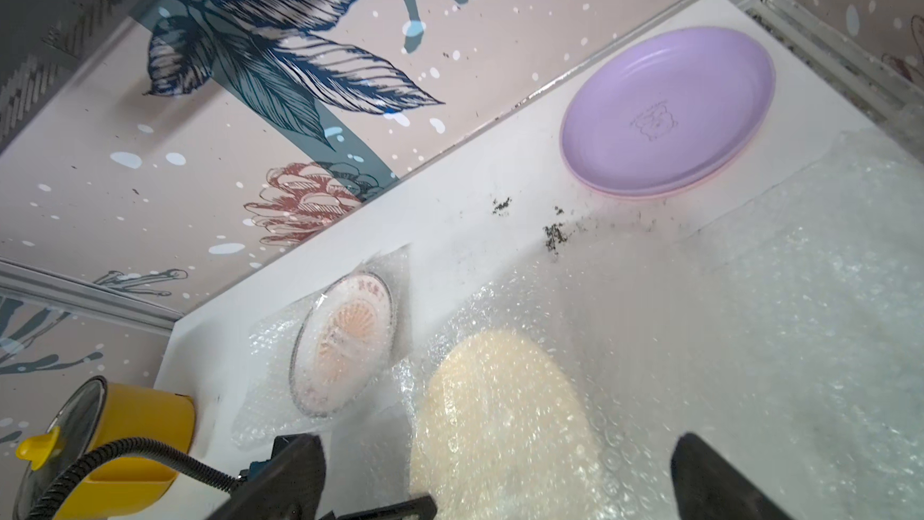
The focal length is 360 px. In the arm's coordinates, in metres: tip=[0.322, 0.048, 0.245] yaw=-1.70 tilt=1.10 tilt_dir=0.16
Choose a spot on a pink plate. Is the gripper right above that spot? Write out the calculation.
Pink plate: pixel (651, 188)
Going straight down, the gripper lands at: (648, 480)
Offset right in the image ≈ 0.052 m
Offset up in the image ≈ 0.212 m
Image right, in the arm's axes = (cos(yaw), sin(yaw)) = (cos(-1.70), sin(-1.70)) = (-0.129, -0.992)
Image up, in the arm's axes = (-sin(yaw), cos(yaw)) = (0.992, -0.129)
Move = offset right × image right + offset up × image up = 0.052 × (-0.129, -0.992) + 0.212 × (0.992, -0.129) = (0.204, -0.079) m
Target = tip + move = (0.322, 0.048) + (0.204, -0.079) = (0.526, -0.031) m
Distance to move = √(0.204² + (-0.079)²) = 0.219 m
Lined up (within 0.02 m)? 0.219 ≥ 0.02, so no
